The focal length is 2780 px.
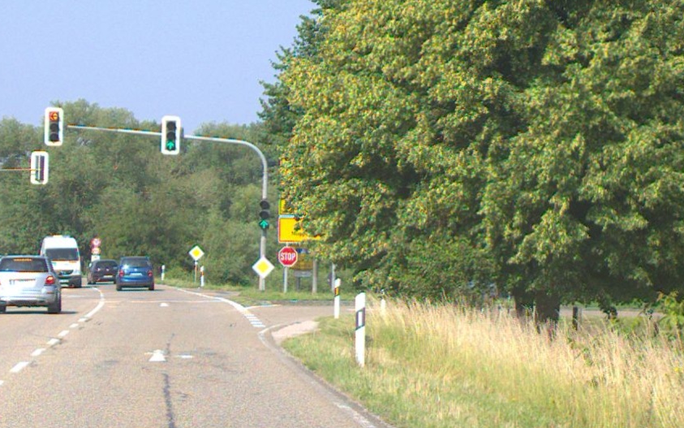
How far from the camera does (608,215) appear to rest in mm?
54976

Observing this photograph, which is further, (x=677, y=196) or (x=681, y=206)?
(x=681, y=206)

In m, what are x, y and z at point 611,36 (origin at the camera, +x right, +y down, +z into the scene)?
(4.92, -3.22, 51.38)

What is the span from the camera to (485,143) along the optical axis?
51.3 meters

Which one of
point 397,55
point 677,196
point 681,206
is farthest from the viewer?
point 681,206

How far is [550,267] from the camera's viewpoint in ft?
167

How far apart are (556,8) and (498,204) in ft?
12.0

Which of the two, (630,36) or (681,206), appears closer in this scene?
(630,36)

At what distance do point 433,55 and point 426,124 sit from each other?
128 centimetres

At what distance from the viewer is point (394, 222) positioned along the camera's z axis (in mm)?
52139

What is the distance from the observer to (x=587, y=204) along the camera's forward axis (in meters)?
49.0

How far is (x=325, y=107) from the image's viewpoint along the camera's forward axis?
57.8 meters

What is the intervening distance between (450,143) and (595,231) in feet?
10.1

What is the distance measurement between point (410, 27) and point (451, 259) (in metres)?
4.94

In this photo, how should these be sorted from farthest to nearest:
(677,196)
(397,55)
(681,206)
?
(681,206), (397,55), (677,196)

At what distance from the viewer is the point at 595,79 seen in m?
49.5

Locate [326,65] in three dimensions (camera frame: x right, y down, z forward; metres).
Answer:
(-0.30, -2.86, 54.15)

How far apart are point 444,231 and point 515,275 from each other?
1903mm

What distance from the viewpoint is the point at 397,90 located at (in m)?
51.5

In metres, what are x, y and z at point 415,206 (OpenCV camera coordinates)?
(1.38, -0.14, 52.46)

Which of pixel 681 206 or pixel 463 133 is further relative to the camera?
pixel 681 206

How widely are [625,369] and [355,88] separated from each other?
2668 centimetres

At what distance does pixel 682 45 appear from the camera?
55896 millimetres
